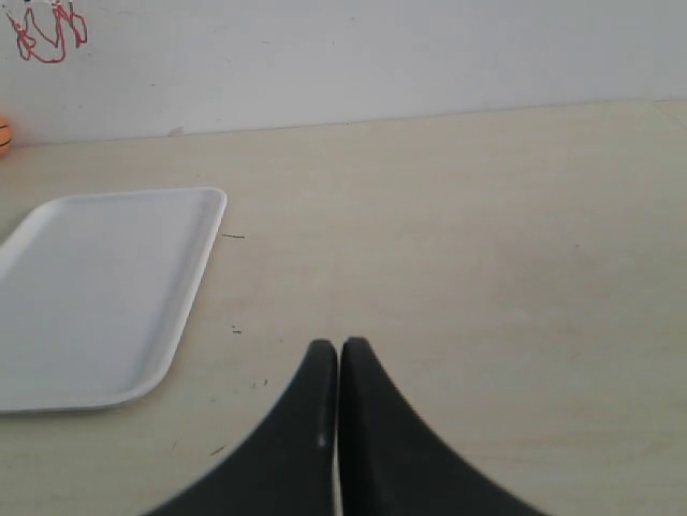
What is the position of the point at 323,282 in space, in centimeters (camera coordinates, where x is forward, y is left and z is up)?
(41.5, 1.4, -3.6)

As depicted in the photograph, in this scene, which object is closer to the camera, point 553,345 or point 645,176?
point 553,345

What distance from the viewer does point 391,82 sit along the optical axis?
0.64 meters

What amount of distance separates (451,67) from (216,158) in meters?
0.30

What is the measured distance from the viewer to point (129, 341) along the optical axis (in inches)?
15.00

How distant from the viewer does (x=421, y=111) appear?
65.8 centimetres

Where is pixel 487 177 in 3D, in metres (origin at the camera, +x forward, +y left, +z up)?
(0.526, -0.145, 0.057)

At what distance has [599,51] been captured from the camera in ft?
2.01

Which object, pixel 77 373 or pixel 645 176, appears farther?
pixel 645 176

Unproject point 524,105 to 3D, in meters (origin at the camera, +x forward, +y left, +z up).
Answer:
(0.653, -0.224, 0.159)

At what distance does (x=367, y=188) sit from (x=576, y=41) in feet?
1.00

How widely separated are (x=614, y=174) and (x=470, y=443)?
33.5cm

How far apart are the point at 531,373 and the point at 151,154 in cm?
50.0

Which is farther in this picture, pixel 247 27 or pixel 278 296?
pixel 247 27

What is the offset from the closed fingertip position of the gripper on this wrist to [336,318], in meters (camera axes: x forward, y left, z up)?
(0.261, 0.003, -0.028)

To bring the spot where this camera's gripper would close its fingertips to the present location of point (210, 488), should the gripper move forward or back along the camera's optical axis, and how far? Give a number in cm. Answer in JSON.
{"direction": "back", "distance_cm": 5.6}

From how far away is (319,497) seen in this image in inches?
2.45

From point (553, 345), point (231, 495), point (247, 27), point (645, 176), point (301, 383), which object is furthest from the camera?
point (247, 27)

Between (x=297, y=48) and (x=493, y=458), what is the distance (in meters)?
0.49

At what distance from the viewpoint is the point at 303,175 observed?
22.21 inches

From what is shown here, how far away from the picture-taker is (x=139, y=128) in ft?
2.21

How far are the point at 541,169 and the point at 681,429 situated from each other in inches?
11.70

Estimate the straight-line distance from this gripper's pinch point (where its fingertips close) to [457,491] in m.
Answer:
0.06

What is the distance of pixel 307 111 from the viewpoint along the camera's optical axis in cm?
65.9

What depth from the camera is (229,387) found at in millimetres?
340

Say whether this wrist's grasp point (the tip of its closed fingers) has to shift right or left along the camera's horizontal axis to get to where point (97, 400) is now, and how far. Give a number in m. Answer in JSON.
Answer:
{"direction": "left", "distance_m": 0.154}

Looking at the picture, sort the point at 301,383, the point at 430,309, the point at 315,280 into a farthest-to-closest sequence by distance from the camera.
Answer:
1. the point at 315,280
2. the point at 430,309
3. the point at 301,383
